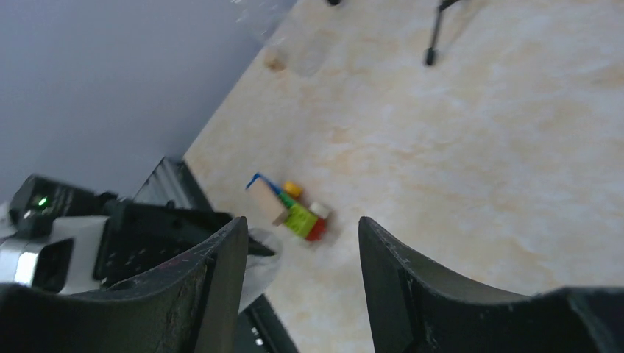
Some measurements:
How far is the white cap seen at (x=319, y=209) displaced sideways from the gripper fingers?
0.6 inches right

What is the depth gap between the gripper fingertips and the white cap seen at (x=319, y=209), along the approach direction only?
6.4 inches

